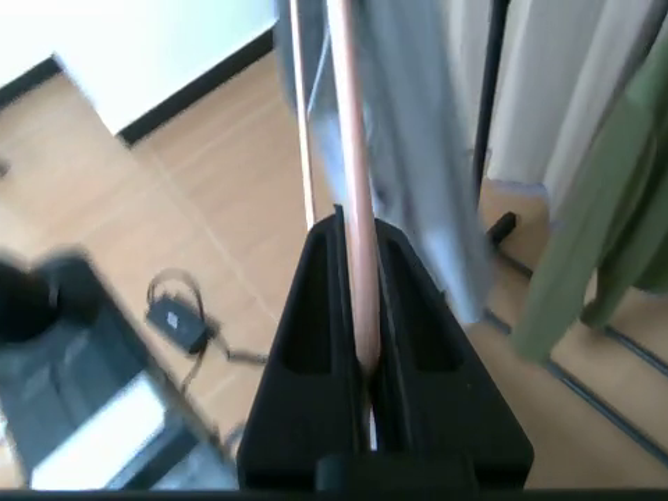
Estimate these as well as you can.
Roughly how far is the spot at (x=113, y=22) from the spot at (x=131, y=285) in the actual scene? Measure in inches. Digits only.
37.3
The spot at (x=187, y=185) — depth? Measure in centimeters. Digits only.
158.1
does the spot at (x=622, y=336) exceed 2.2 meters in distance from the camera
no
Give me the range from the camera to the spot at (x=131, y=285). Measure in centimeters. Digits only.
147.0
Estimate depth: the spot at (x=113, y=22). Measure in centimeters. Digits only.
158.2
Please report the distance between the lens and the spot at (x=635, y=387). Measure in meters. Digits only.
0.961
